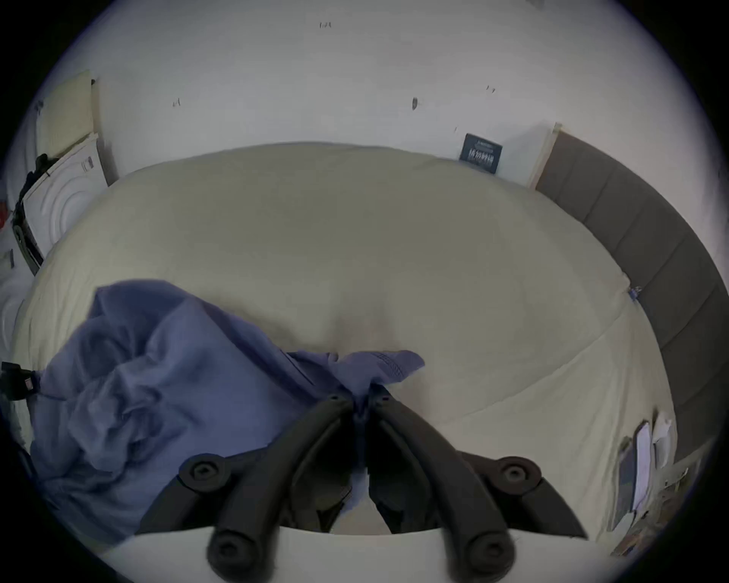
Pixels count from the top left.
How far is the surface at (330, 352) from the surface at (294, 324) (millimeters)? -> ~44 millimeters
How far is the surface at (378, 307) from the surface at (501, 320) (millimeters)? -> ~146 millimeters
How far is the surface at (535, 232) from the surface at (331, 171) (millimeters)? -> ~507 millimeters
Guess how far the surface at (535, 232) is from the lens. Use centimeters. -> ~38 centimeters
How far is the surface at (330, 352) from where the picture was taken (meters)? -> ~0.18 meters
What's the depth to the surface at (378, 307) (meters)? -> ~0.21 meters
